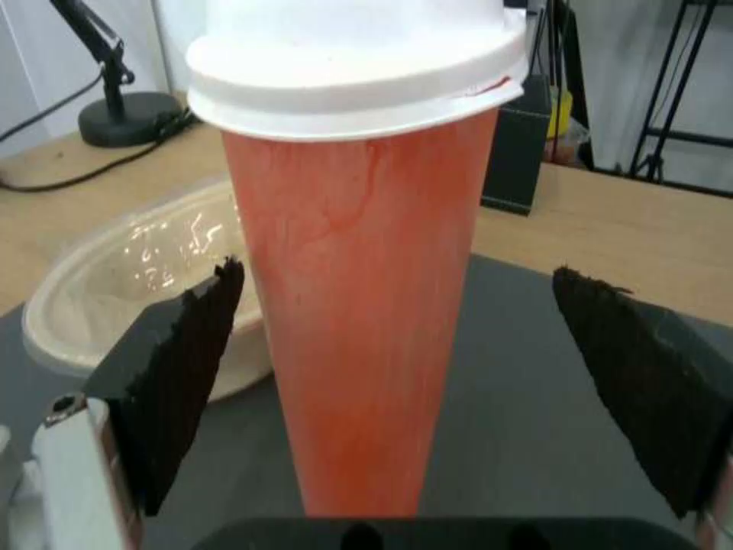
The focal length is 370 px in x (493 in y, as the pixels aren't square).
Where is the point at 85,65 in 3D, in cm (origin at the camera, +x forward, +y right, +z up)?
(77.6, -59.8, 33.3)

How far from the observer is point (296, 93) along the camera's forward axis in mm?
72

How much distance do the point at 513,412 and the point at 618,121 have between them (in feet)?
8.841

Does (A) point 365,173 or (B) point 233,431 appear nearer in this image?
(A) point 365,173

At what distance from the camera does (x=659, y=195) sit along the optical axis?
0.474 metres

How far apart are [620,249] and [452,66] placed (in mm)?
402

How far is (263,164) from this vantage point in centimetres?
8.7

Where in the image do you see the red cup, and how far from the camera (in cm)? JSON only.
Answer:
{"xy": [360, 305], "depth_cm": 9.9}

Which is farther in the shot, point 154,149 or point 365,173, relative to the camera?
point 154,149

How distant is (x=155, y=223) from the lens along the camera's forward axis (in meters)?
0.273

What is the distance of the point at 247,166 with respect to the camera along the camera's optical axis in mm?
91

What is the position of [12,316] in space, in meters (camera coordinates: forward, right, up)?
(0.303, -0.294, -0.027)

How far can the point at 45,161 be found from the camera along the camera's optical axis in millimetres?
499

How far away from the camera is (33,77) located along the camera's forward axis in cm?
84.7

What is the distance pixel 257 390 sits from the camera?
0.262 m

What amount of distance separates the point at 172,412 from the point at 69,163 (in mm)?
567

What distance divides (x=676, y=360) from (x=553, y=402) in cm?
19.7

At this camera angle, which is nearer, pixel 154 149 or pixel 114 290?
pixel 114 290
